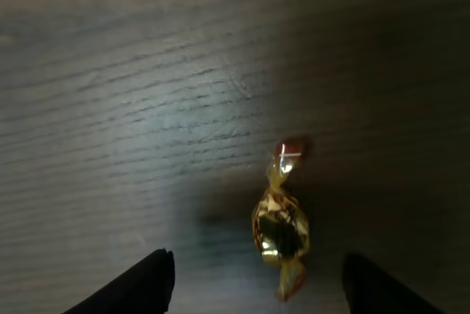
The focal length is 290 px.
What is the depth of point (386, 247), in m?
0.114
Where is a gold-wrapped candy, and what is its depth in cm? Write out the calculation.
Pixel: (281, 221)
Endpoints: (252, 218), (306, 218)
Size in the image = 306 - 252 = 54 px
Physical size: about 1.9 cm
Distance = focal length * physical size / size in the image = 290 * 1.9 / 54 = 10.2 cm
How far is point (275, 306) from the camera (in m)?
0.121
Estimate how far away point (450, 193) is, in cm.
10.8
